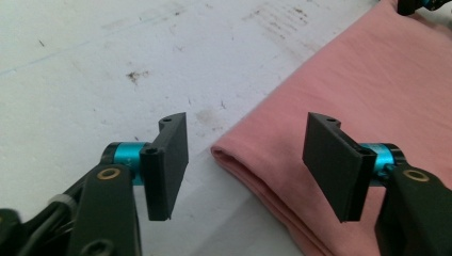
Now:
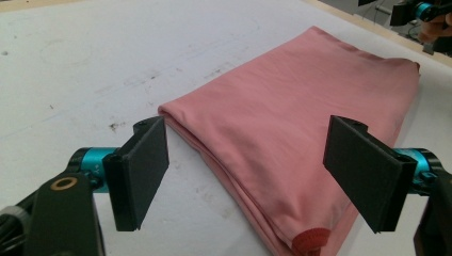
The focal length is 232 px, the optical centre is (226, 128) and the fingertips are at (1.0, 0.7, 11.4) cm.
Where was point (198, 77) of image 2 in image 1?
[235, 18]
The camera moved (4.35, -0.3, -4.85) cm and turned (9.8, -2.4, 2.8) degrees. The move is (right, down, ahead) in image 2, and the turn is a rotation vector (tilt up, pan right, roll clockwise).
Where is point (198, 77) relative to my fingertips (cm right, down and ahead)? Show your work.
In image 1: (235, 18)
Lens distortion: small
Without the rotation = (235, 18) rotated by (-9.8, 2.4, -2.8) degrees = (240, 63)
Disparity in x = 240 - 198 = 42 px
Pixels from centre = 240 - 226 = 14 px
Depth = (focal length * move right - pixels from centre * move ahead) / disparity = (232 * 4.35 - 14 * (-4.85)) / 42 = (1009.2 - (-67.9)) / 42 = 1077.1 / 42 = 25.6 cm
Right of the camera = (x - centre x) * depth / focal length = (198 - 226) * 25.6 / 232 = -3.1 cm
Down from the camera = (y - centre y) * depth / focal length = (77 - 128) * 25.6 / 232 = -5.6 cm
From the fingertips = (right, down, depth) - fingertips = (-3.1, -5.6, 25.6) - (1.0, 0.7, 11.4) = (-4.1, -6.3, 14.2) cm
Would closing now pinch that exact spot? no
